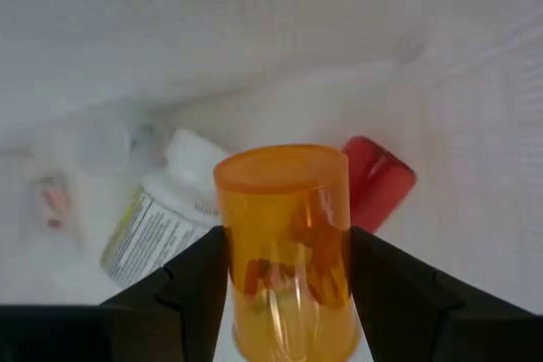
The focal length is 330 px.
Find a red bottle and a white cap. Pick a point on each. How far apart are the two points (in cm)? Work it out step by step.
Red bottle: at (380, 176), depth ≈ 16.8 cm
White cap: at (193, 154), depth ≈ 20.2 cm
Offset across the image ≈ 10.3 cm
Depth offset = 20.2 - 16.8 = 3.4 cm
Total distance = √(offset across the image² + depth offset²) = √(10.3² + 3.4²) = 10.8 cm
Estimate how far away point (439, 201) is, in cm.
20.1
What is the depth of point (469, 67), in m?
0.19
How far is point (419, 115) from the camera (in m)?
0.20
